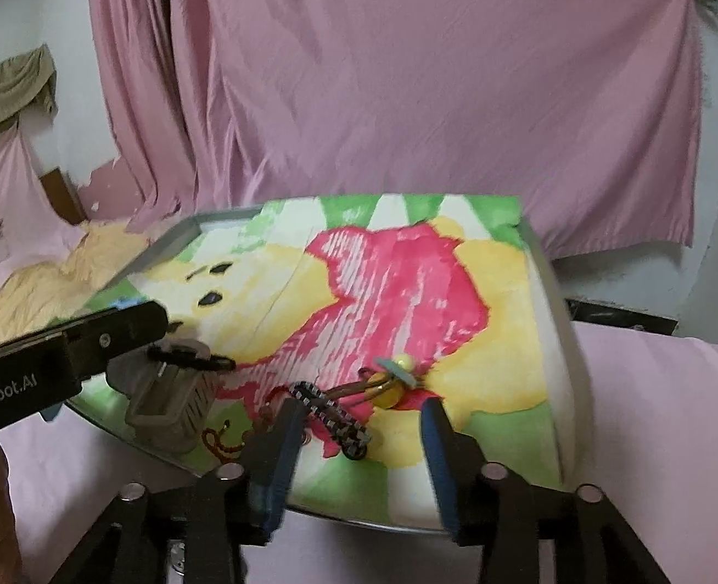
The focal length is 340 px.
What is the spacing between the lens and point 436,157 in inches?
32.18

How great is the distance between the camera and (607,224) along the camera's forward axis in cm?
74.5

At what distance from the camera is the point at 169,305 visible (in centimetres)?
26.0

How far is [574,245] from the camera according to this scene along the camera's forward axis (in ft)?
2.636

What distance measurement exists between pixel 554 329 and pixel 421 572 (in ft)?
0.462

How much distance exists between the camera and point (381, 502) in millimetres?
121

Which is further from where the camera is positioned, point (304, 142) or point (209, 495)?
point (304, 142)

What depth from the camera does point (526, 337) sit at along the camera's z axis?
0.186m

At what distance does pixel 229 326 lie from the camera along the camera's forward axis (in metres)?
0.227

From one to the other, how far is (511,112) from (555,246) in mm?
377

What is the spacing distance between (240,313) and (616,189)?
93.0 centimetres

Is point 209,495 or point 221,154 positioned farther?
point 221,154

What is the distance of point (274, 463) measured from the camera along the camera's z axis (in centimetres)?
7.7

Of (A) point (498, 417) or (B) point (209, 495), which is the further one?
(A) point (498, 417)

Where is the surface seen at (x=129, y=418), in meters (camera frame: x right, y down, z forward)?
(-0.113, 0.059, 0.129)

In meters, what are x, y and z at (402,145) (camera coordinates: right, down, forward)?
(0.112, -0.384, 0.822)

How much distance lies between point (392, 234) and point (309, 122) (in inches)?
27.77
